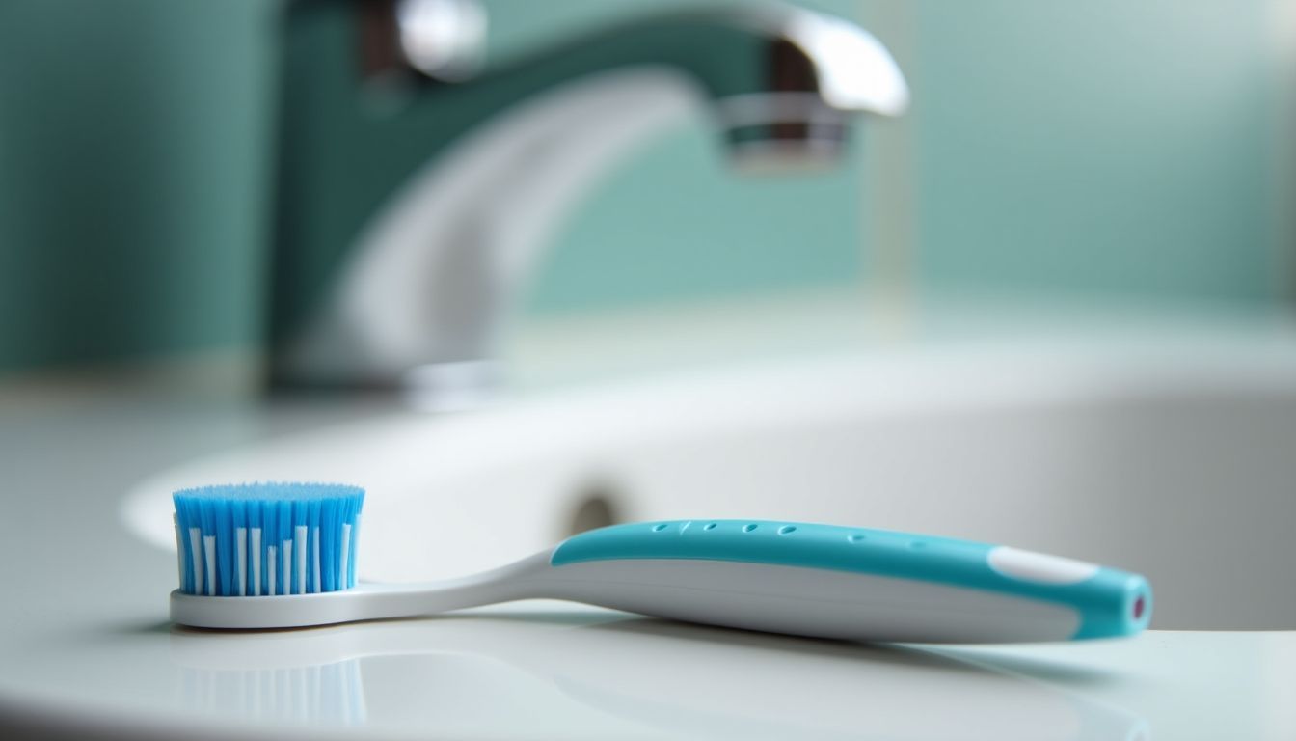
max-extent winner the rubber grip @ (881, 557) vs the toothbrush head @ (267, 538) = rubber grip
the toothbrush @ (645, 578) actual length (m) = 0.18
estimated 3D distance, the rubber grip @ (881, 557) to the toothbrush @ (645, 578) (m) = 0.05
lens-to-toothbrush head @ (267, 538) distance (m) = 0.42
